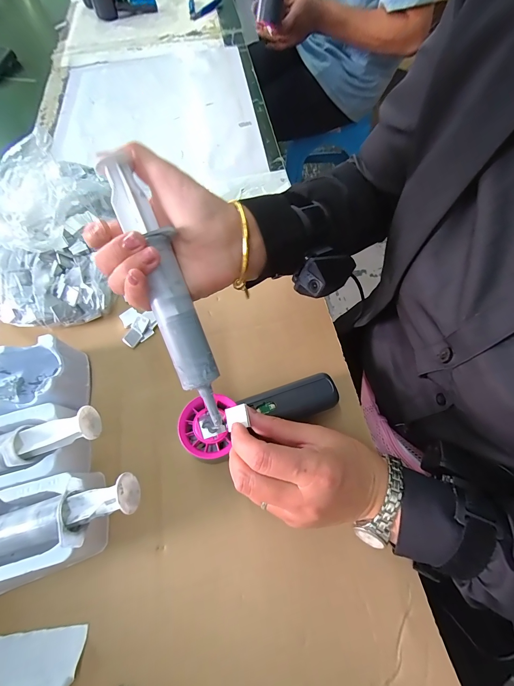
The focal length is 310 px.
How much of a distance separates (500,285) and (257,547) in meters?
0.28

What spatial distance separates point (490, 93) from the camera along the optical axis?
0.545 feet

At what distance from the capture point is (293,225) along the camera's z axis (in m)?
0.27

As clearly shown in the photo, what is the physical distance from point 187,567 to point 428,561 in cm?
20.4

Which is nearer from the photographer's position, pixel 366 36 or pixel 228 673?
pixel 228 673

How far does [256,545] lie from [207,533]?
0.157 feet

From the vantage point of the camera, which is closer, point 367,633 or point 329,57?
point 367,633

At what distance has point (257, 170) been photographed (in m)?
0.51

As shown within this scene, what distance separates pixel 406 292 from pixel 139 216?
21.5 centimetres

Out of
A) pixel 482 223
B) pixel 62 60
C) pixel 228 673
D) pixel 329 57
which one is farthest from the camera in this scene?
pixel 329 57

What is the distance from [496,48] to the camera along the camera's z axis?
16.1 centimetres

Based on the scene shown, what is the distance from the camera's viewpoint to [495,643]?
30.0cm

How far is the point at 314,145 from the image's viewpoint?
105.9 centimetres

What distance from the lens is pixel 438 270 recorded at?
209 millimetres

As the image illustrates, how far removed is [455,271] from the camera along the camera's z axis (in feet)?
0.66

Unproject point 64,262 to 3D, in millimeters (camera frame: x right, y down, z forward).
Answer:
(-243, -102, 387)

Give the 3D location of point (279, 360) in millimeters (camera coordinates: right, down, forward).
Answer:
(28, 22, 388)

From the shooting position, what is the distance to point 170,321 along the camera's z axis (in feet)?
0.75

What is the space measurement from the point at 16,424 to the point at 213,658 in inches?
10.34

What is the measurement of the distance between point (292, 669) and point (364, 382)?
1.006 ft

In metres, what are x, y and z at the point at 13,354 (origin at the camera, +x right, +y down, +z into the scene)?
(-0.253, 0.012, 0.319)

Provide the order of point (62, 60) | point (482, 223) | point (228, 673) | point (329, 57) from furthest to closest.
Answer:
point (329, 57)
point (62, 60)
point (228, 673)
point (482, 223)

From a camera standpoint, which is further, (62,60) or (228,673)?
(62,60)
